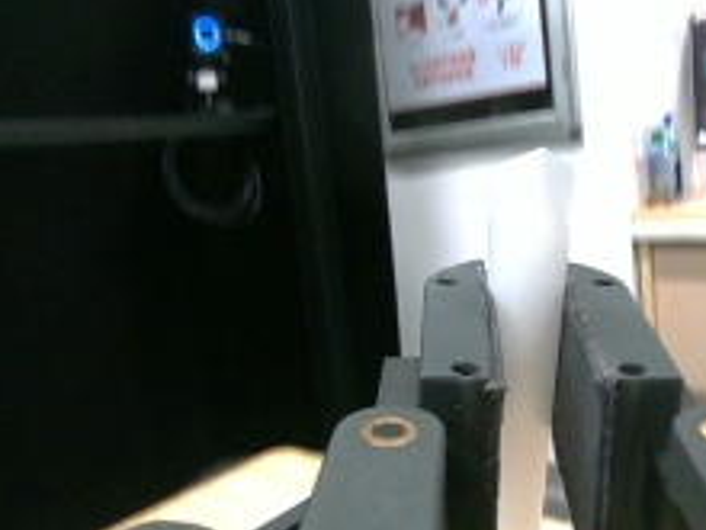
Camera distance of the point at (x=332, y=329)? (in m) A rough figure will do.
1.8 meters

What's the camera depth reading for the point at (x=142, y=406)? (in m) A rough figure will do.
1.6 meters

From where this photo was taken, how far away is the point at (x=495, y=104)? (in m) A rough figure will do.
1.7 meters

